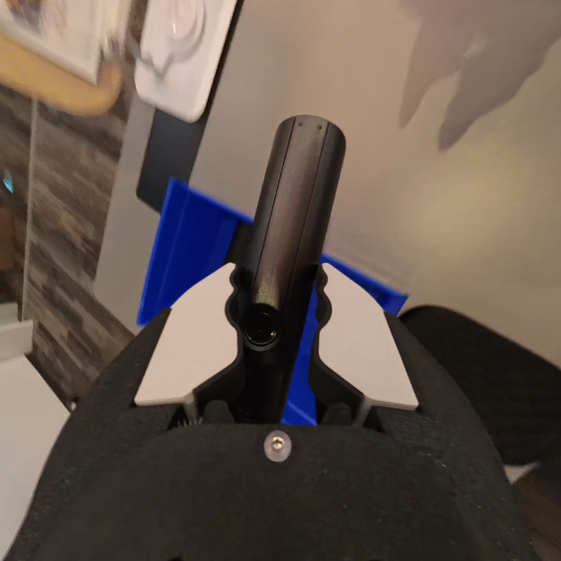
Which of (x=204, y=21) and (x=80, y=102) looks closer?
(x=80, y=102)

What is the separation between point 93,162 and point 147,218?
5.653 feet

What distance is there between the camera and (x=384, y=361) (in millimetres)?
73

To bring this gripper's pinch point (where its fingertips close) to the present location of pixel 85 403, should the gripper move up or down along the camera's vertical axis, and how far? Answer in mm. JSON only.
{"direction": "down", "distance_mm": 39}

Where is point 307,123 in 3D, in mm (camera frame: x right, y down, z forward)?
(15, -86, 130)

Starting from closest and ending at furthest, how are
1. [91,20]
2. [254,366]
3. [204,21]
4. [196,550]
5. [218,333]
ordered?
[196,550], [218,333], [254,366], [91,20], [204,21]

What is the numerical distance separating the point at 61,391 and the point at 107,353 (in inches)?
40.98

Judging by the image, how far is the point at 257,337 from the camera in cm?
12.4

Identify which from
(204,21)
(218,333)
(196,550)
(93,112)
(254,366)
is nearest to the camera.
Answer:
(196,550)

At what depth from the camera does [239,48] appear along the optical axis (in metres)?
0.330

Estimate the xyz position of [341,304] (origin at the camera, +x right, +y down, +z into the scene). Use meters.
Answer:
(0.025, 0.010, 0.096)

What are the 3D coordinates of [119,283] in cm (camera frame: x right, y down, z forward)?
(-35.3, 0.7, 51.7)

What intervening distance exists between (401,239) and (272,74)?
27.8 centimetres

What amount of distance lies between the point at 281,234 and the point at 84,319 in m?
2.510

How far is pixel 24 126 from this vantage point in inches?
76.37

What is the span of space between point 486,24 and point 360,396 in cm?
36.6

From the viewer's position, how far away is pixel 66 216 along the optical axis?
1873 millimetres

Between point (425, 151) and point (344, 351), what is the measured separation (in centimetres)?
28.4

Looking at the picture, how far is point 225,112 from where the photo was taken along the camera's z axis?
354 mm

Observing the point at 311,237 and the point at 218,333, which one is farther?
the point at 311,237

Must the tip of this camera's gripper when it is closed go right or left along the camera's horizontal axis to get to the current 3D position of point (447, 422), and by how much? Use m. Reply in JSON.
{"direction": "right", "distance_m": 0.042}

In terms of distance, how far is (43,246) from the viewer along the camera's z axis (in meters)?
2.103

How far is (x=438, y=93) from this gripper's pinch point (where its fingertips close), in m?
0.273

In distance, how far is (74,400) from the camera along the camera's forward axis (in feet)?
7.152

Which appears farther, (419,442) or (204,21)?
(204,21)

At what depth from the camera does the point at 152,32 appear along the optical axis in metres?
0.378

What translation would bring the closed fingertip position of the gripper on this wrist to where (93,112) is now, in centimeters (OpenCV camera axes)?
(-21.1, -18.3, 12.3)
